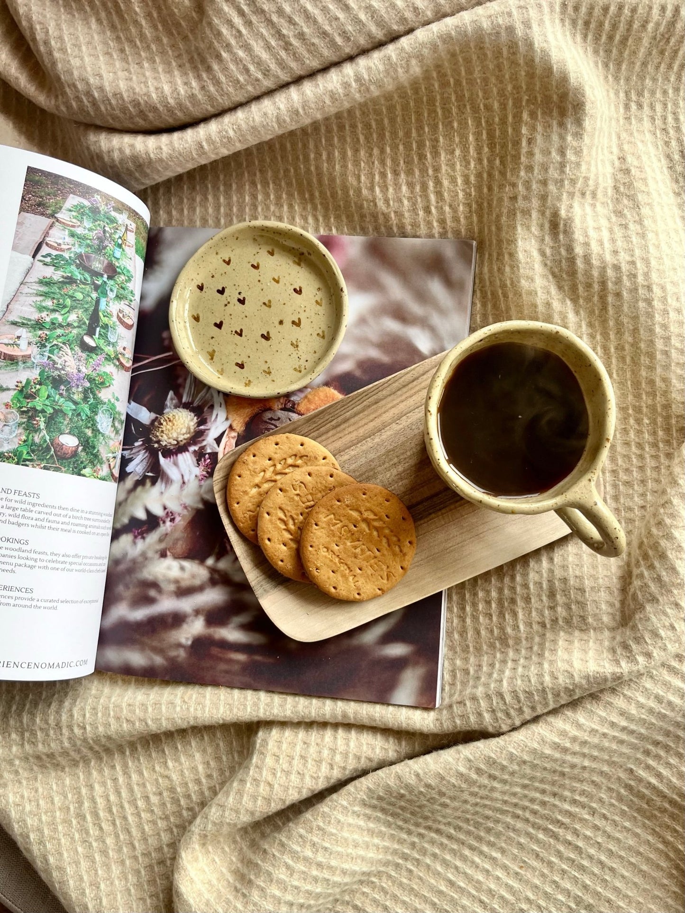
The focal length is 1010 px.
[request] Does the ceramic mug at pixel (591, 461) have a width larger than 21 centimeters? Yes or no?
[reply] no
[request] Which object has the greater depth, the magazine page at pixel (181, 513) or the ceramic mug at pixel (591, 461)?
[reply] The magazine page.
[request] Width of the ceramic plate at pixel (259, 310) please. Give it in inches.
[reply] Approximately 4.1 inches.
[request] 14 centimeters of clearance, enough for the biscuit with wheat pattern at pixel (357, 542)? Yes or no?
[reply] yes
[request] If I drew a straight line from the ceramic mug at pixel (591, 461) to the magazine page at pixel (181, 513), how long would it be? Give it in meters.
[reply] Around 0.238 meters, point to point.
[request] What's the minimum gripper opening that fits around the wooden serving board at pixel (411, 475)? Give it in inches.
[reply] I'd estimate 4.7 inches.
